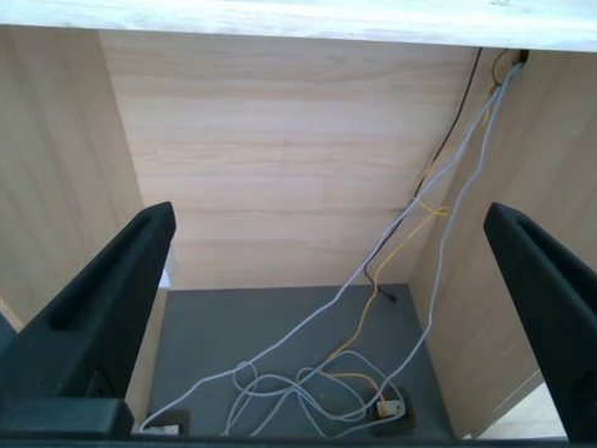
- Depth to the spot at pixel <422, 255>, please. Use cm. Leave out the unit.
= 112.5
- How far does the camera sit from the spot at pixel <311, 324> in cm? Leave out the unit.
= 112.5
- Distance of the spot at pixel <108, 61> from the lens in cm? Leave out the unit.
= 71.0
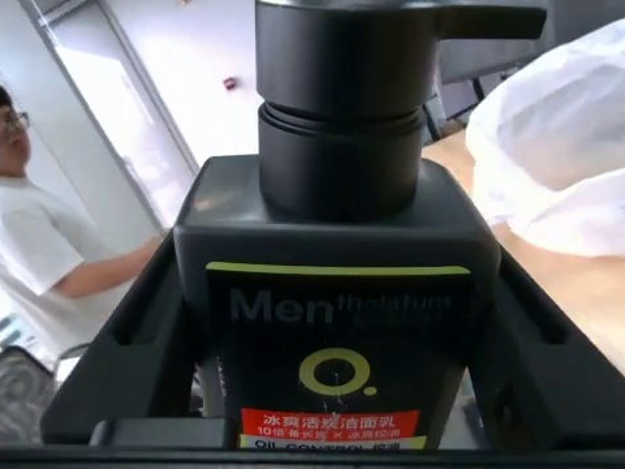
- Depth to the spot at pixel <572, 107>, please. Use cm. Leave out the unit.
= 50.1
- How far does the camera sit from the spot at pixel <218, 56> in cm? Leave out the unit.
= 334.0
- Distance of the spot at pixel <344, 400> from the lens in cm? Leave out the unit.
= 9.5
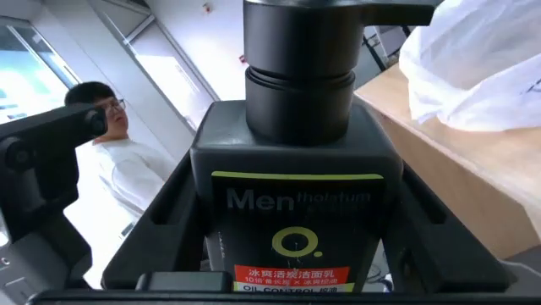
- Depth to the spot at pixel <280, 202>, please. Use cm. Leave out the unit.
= 8.2
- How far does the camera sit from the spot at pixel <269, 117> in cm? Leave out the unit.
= 7.7
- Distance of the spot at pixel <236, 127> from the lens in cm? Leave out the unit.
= 8.8
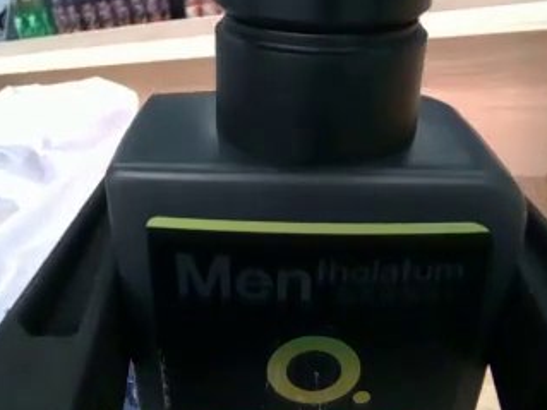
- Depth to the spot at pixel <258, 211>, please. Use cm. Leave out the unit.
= 7.9
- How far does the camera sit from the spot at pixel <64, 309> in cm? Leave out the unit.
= 8.5
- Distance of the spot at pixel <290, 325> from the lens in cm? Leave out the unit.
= 8.6
